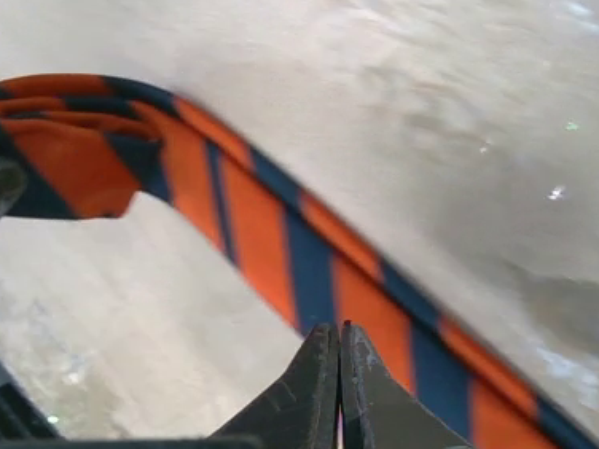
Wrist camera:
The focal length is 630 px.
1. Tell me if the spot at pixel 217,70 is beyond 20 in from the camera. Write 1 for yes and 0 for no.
0
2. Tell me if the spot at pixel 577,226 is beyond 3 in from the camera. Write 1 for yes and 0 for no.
1
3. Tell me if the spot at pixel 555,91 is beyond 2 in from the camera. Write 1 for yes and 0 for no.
1
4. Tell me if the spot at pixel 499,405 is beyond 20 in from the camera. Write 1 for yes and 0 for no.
0
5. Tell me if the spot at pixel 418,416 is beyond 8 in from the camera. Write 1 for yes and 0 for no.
0
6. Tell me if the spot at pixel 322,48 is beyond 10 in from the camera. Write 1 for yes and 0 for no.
0
